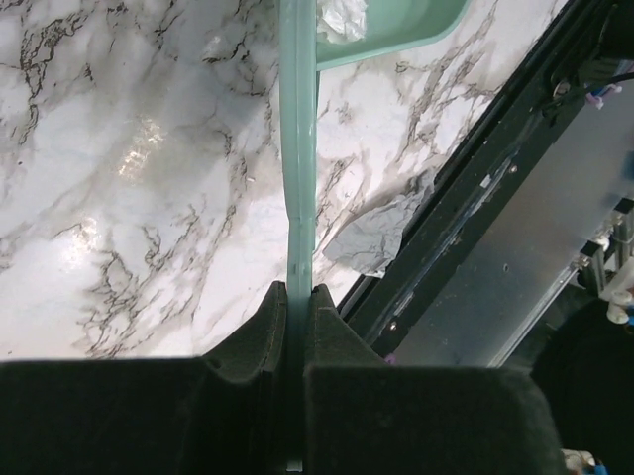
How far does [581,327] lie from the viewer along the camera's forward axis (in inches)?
35.52

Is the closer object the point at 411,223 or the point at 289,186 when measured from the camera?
the point at 289,186

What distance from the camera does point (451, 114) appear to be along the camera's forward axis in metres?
0.361

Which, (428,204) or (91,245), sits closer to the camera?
(91,245)

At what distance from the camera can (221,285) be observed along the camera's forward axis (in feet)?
0.990

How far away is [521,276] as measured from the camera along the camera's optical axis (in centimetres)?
65.6

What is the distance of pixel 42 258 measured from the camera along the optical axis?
0.218 metres

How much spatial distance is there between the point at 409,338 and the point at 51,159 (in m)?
0.454

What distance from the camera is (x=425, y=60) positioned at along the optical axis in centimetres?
31.3

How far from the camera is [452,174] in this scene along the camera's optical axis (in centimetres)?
41.4

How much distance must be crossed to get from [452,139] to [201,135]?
0.251 meters

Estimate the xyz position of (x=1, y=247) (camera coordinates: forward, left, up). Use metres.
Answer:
(0.204, 0.169, -0.003)

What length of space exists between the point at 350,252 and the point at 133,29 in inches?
9.59

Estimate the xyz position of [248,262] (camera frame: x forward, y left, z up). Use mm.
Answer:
(307, 56, -16)

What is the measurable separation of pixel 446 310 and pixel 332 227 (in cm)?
28.8

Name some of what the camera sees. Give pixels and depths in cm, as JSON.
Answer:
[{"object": "green brush", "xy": [298, 148], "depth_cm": 11.2}]

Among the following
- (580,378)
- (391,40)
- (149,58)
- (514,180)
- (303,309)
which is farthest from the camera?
(580,378)

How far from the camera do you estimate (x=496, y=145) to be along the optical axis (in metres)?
0.432
